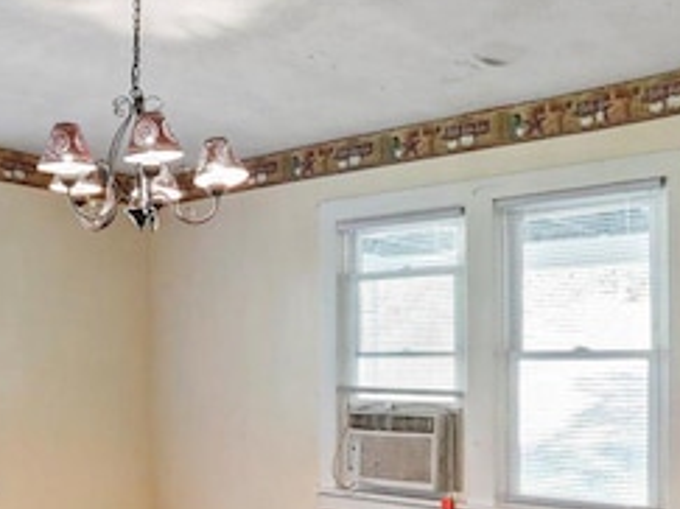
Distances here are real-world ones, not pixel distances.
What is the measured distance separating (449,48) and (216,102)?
1.16 m

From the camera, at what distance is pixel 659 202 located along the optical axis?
4337 mm

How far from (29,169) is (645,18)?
3.37 metres

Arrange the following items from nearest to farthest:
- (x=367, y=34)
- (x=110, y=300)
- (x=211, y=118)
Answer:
(x=367, y=34)
(x=211, y=118)
(x=110, y=300)

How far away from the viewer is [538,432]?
179 inches

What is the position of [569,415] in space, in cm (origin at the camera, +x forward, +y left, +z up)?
(446, -107, -78)

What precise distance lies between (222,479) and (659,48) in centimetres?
340

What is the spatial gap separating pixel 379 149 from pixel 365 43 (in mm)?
1440

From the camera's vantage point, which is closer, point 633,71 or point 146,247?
point 633,71

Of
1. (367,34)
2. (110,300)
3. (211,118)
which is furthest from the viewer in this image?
(110,300)

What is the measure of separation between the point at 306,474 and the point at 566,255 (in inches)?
75.3

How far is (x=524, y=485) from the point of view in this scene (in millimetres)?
4551

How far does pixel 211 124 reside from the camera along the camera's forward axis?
4814 millimetres

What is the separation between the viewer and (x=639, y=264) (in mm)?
4371

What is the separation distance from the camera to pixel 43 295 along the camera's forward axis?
211 inches

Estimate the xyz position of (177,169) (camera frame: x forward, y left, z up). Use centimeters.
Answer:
(554, 99, 50)

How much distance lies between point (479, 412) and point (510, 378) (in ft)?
0.76

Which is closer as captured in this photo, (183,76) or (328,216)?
(183,76)

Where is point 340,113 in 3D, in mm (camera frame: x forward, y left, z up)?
(4757, 21, 690)

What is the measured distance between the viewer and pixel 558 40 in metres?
3.83

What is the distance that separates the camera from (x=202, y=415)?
18.9ft

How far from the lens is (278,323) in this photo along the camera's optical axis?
546 cm

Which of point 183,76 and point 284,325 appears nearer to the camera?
point 183,76
